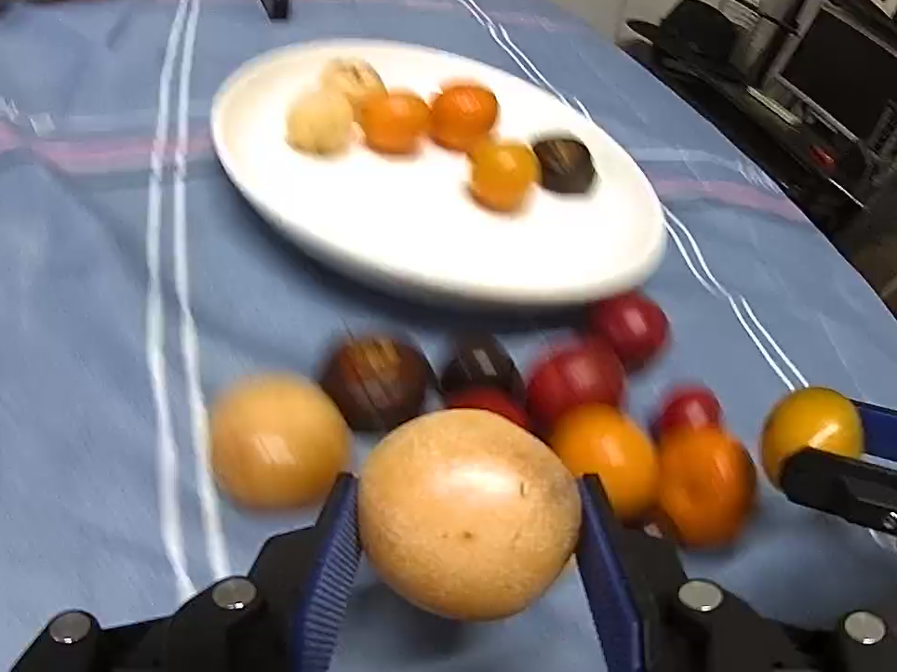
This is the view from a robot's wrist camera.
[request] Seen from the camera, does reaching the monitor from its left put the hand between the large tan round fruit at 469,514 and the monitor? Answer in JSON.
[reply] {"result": "yes"}
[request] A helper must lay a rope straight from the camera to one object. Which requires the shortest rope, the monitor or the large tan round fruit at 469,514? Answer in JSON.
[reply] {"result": "the large tan round fruit"}
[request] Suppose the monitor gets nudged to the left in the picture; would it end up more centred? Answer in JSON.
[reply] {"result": "yes"}
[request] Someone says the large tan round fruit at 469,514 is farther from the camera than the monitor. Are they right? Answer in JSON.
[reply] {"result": "no"}
